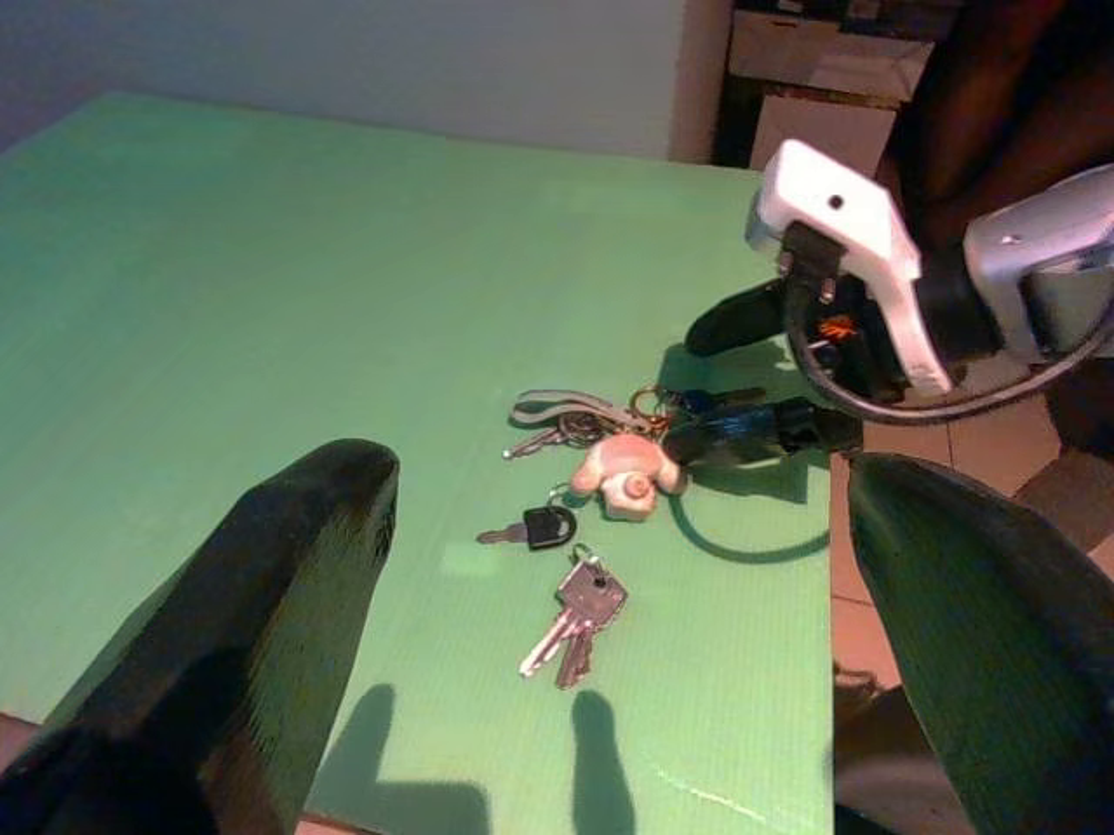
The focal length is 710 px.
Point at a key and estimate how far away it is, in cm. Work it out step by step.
Pixel: (547, 526)
Edge pixels: (479, 541), (575, 520)
Apparent span = sqrt((575 - 479)^2 + (541 - 520)^2) = 98 px
Physical span ≈ 4.0 cm
Depth = focal length * physical span / apparent span = 710 * 4.0 / 98 = 29.0 cm
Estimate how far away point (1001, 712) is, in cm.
7.0
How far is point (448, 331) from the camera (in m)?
0.38
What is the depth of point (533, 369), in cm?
35.6
